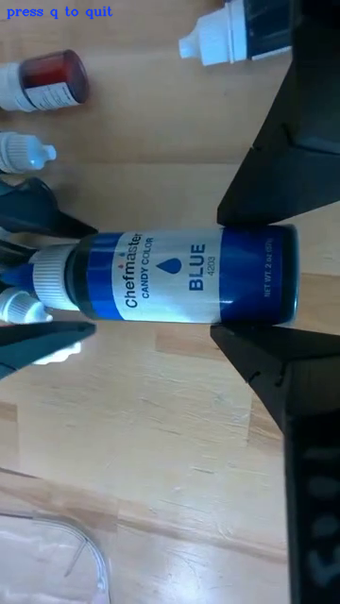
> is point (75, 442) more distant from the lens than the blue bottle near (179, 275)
Yes
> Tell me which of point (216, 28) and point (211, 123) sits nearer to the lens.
Point (216, 28) is closest.
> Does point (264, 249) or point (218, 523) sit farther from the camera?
I think point (218, 523).
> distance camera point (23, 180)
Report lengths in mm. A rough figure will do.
Somewhere near 172 mm.
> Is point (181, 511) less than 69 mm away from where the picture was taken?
No
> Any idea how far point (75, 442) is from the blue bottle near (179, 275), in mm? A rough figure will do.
Somewhere around 137 mm.
